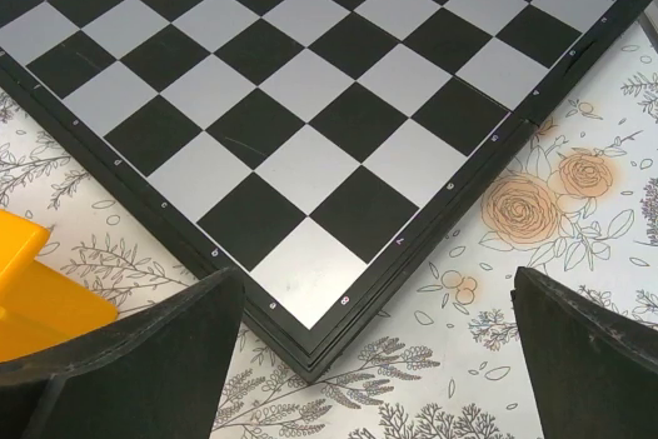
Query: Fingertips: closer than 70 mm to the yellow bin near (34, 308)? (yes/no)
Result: No.
